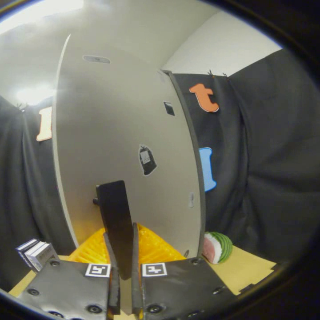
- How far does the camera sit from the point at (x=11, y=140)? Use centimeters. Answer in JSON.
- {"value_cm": 56.7}
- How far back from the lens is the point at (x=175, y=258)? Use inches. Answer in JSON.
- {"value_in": 3.1}
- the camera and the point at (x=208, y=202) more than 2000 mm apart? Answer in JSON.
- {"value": false}
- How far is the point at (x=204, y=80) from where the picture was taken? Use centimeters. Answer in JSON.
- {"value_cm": 94.8}
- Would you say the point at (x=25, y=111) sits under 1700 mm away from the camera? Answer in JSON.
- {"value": true}
